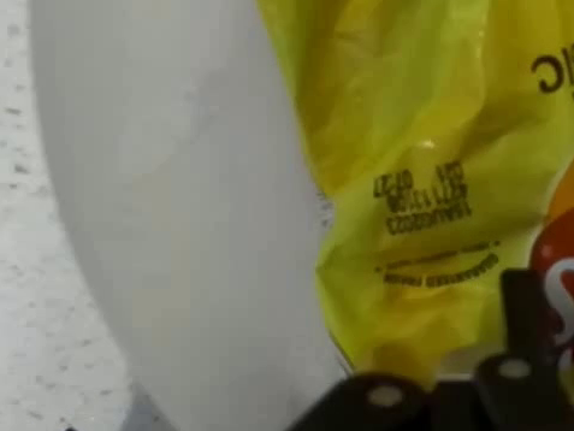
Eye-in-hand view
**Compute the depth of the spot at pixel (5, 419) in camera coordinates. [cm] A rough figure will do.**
24 centimeters

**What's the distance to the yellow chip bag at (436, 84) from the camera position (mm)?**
149 millimeters

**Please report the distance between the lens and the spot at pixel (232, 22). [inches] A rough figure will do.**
8 inches

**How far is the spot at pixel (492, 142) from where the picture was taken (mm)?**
148 millimeters

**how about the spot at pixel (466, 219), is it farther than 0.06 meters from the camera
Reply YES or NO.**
YES

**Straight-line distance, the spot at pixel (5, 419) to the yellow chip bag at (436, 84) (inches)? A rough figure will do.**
6 inches

